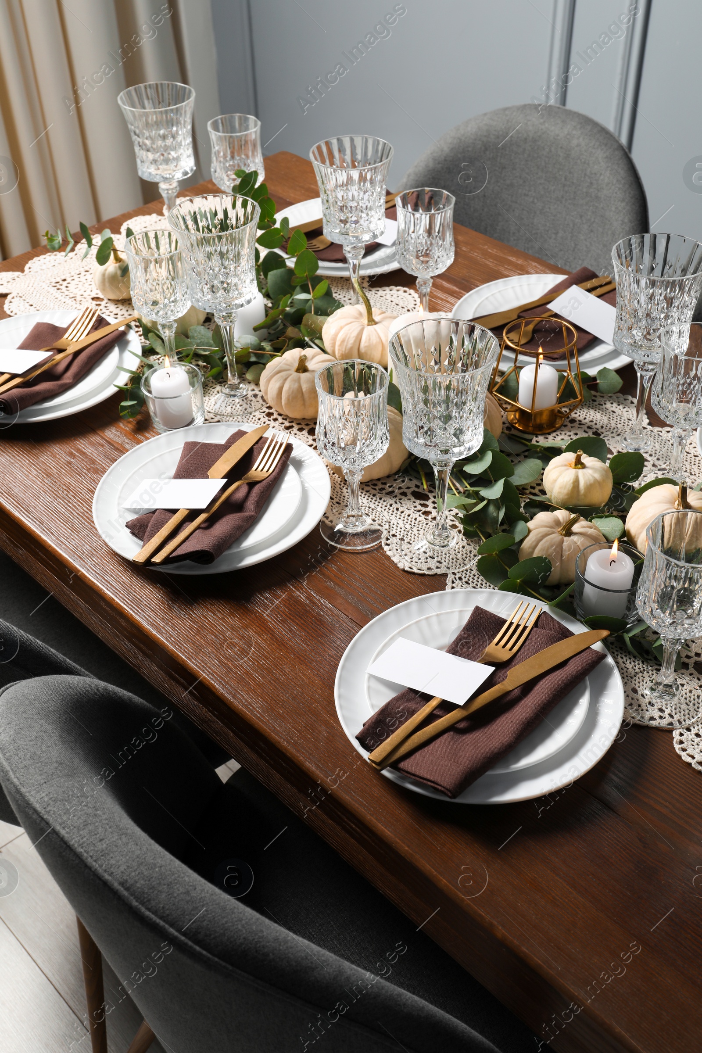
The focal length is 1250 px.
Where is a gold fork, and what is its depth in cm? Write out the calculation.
Location: (488, 655)
Endpoints: (370, 762), (539, 607)
Size in pixels = sqrt((539 - 370)^2 + (762 - 607)^2) = 229 px
True size: about 19.8 cm
Distance = focal length * true size / size in pixels = 1250 * 19.8 / 229 = 108.1 cm
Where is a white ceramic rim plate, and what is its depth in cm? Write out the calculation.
Location: (497, 778)
Endpoints: (349, 646), (604, 751)
Size in pixels = sqrt((604 - 349)^2 + (751 - 646)^2) = 276 px
True size: about 22.7 cm
Distance = focal length * true size / size in pixels = 1250 * 22.7 / 276 = 102.8 cm
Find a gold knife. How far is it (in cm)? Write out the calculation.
Location: (499, 690)
Endpoints: (373, 764), (606, 629)
Size in pixels = sqrt((606 - 373)^2 + (764 - 629)^2) = 269 px
True size: about 22.5 cm
Distance = focal length * true size / size in pixels = 1250 * 22.5 / 269 = 104.6 cm
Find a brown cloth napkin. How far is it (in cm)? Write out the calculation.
Location: (488, 720)
Endpoints: (398, 769), (592, 649)
Size in pixels = sqrt((592 - 398)^2 + (769 - 649)^2) = 228 px
True size: about 18.5 cm
Distance = focal length * true size / size in pixels = 1250 * 18.5 / 228 = 101.4 cm
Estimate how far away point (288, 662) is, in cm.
110.2
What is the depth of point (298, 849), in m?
1.18
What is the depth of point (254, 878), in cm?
114.9
